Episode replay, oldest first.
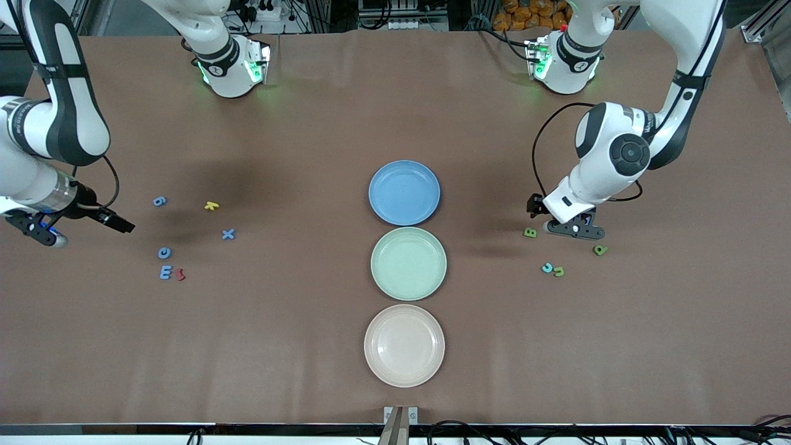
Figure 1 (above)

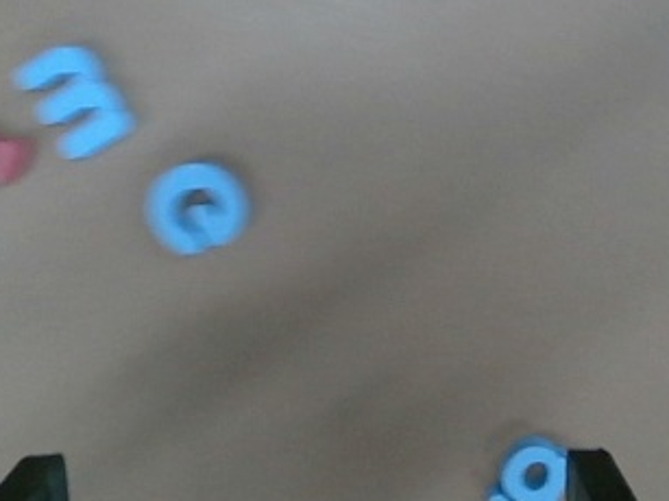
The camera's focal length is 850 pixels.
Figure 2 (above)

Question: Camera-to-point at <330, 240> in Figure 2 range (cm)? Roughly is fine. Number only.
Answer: 32

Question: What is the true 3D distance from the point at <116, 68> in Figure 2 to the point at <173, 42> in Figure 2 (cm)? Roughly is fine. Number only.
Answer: 2

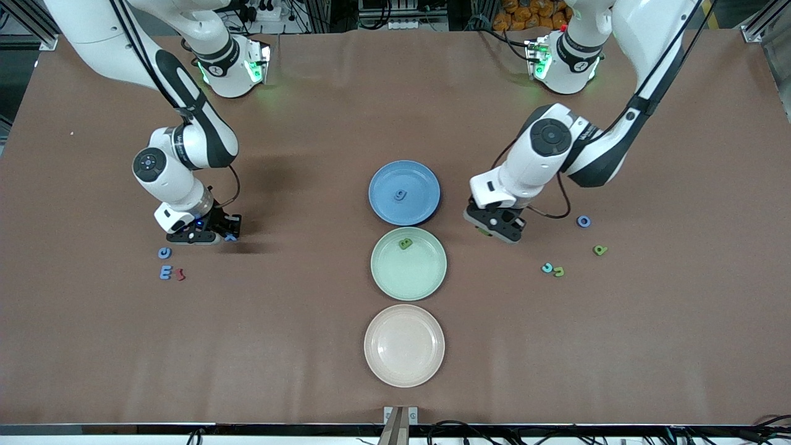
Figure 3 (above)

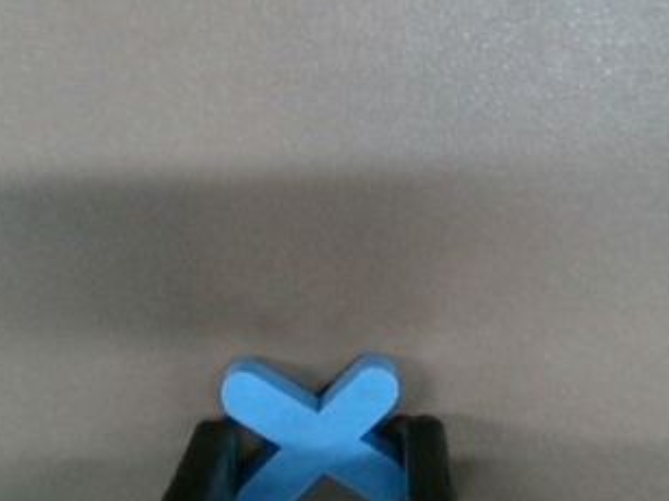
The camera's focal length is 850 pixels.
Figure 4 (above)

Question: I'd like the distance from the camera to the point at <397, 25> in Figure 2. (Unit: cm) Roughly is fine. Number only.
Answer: 30

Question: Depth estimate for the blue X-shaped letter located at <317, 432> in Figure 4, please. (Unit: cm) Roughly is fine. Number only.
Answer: 15

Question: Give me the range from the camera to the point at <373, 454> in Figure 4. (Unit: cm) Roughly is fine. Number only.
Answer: 15

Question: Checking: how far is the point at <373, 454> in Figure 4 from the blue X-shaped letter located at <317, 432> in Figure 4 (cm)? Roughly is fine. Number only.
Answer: 1

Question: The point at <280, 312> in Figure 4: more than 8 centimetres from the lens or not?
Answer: yes

